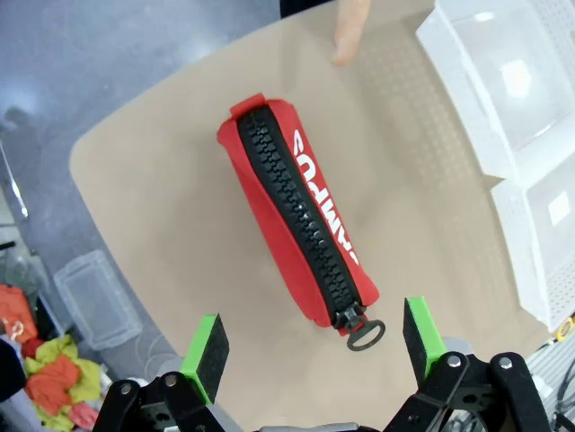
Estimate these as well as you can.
Operator: From this photo, how wide is the pouch? (in millimetres) A rough figure will do. Write numbers in words.
Robot: Seventy-three millimetres
Operator: How far does the pouch lie from the point of view of this shot? (in millimetres) A rough figure will do. Write numbers in words.
Robot: Two hundred twenty-six millimetres
